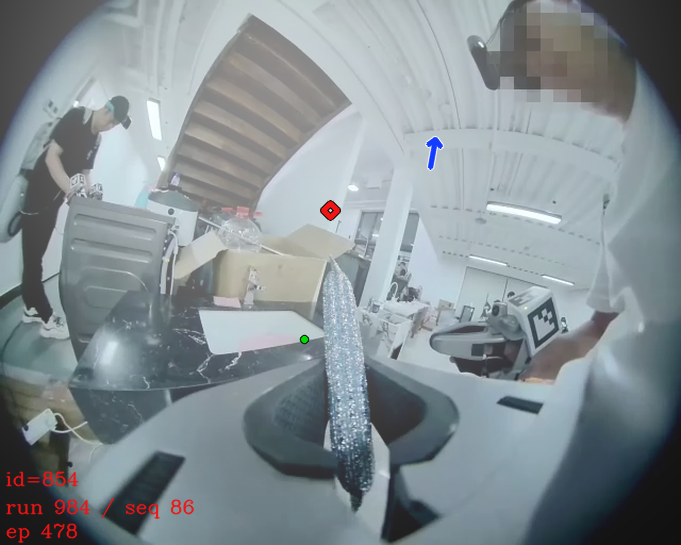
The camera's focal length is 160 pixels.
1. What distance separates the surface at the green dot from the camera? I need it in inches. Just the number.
20.7
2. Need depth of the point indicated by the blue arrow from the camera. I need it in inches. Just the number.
52.6
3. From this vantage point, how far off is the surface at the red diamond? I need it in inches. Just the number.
50.8
